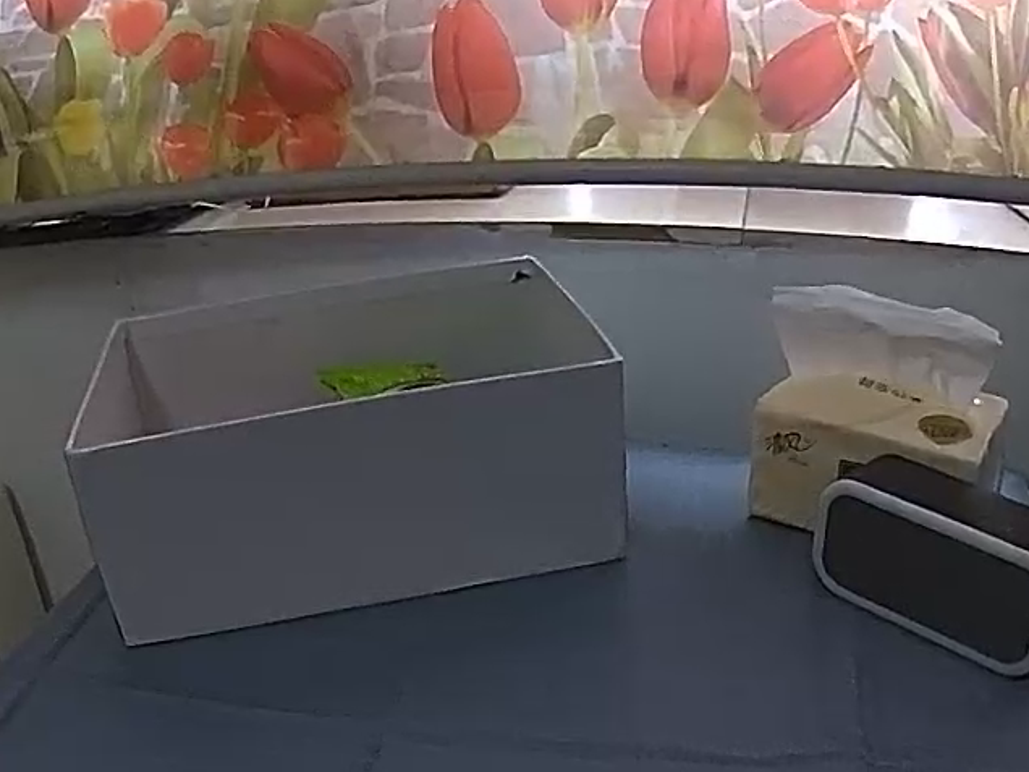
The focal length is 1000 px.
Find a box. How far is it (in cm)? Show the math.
Pixel: (235, 499)
Edges: (74, 491), (621, 397)
Size in pixels = sqrt((621 - 74)^2 + (491 - 397)^2) = 555 px
Physical size: about 28.3 cm
Distance from the camera = focal length * physical size / size in pixels = 1000 * 28.3 / 555 = 51.0 cm
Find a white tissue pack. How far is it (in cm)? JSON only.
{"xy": [882, 376], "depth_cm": 53.3}
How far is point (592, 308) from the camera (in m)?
0.73
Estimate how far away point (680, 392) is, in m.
0.74
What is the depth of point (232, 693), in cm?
47.7
